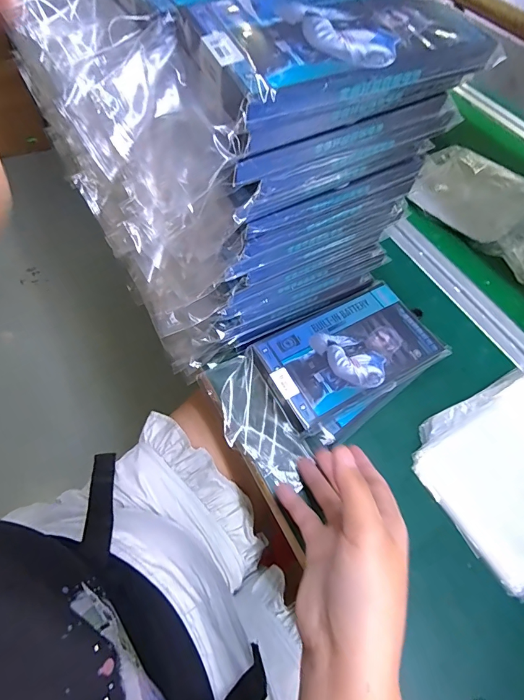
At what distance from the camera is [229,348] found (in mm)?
380

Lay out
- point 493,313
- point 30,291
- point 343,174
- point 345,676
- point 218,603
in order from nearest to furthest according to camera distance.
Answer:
point 345,676, point 343,174, point 218,603, point 493,313, point 30,291

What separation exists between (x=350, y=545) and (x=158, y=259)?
25.1 cm

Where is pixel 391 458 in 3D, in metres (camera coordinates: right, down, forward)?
(0.119, 0.099, 0.363)

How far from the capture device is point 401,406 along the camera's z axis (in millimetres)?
381

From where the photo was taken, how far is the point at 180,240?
0.290 m

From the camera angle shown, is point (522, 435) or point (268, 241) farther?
point (522, 435)

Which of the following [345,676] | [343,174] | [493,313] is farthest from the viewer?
[493,313]

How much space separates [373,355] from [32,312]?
139.4cm

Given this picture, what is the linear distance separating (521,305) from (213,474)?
408mm

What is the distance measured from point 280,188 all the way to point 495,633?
366 mm

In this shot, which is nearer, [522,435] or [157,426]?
[522,435]

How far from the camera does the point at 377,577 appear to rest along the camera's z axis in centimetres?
21.4

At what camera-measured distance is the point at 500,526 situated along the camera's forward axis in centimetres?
33.5

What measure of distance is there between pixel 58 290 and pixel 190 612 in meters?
1.413

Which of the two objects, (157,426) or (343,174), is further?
(157,426)

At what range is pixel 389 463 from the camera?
1.184ft

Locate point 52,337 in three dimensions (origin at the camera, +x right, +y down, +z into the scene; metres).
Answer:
(-0.789, -0.050, 1.442)

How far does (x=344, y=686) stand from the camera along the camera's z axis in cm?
19.9

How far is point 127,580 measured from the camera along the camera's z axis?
12.63 inches

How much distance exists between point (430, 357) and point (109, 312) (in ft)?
4.621

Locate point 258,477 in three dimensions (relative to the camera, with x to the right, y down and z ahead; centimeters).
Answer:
(-0.4, 11.2, 34.6)

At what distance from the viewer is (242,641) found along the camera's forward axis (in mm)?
358
